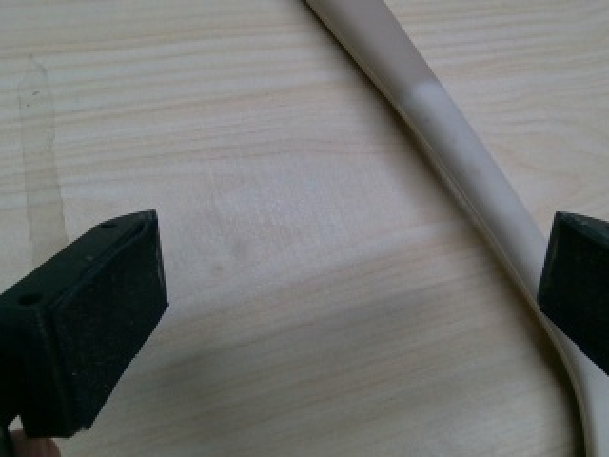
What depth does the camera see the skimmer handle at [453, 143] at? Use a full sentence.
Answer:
Along the camera's viewing axis, the skimmer handle at [453, 143] is 12.6 centimetres out.
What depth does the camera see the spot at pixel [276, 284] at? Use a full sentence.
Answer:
Along the camera's viewing axis, the spot at pixel [276, 284] is 12.4 centimetres out.
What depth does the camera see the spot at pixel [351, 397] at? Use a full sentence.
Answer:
Along the camera's viewing axis, the spot at pixel [351, 397] is 11.4 centimetres out.
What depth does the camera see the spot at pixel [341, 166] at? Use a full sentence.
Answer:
Along the camera's viewing axis, the spot at pixel [341, 166] is 13.9 centimetres out.
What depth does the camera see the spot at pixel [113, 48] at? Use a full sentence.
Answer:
Along the camera's viewing axis, the spot at pixel [113, 48] is 14.8 centimetres out.
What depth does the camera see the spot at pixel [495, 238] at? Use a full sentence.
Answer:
Along the camera's viewing axis, the spot at pixel [495, 238] is 12.1 centimetres out.
